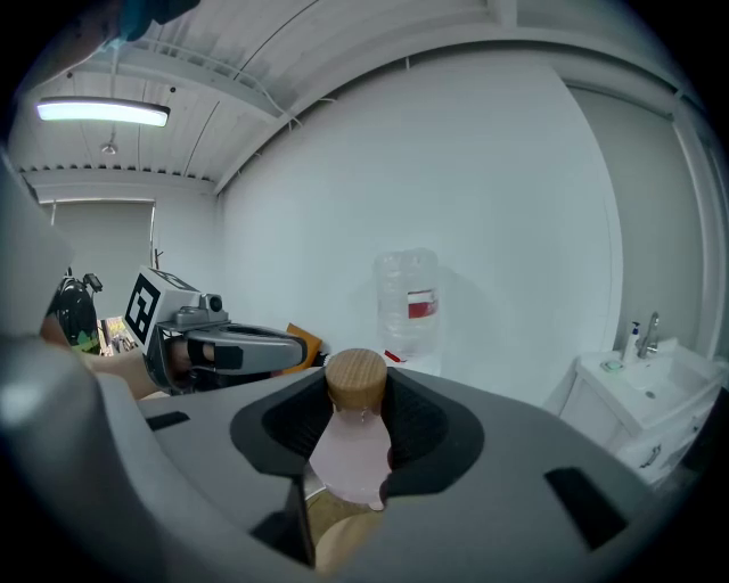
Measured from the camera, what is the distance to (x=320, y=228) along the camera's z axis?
1.179m

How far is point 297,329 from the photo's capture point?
4.380 feet

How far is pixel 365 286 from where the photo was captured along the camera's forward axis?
1.041 m

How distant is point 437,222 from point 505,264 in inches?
15.06

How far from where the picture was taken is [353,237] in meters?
1.051

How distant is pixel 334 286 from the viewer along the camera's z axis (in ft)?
3.804

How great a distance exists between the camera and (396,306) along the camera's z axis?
665 millimetres

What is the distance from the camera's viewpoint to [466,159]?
2.236ft

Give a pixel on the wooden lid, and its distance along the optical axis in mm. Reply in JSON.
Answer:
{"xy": [354, 379], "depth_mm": 87}

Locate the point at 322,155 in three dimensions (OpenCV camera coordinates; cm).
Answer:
(-33.1, -101.3, 112.4)

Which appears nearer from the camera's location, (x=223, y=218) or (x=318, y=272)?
(x=318, y=272)

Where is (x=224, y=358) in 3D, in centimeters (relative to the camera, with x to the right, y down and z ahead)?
(-11.1, 5.7, 10.7)

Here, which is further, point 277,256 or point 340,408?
point 277,256

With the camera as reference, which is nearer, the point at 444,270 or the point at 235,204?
the point at 444,270

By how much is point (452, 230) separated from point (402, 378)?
85.9 cm

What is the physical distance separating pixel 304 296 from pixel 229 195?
2.294m

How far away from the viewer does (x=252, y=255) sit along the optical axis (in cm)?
169.8

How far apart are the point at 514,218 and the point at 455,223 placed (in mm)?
287
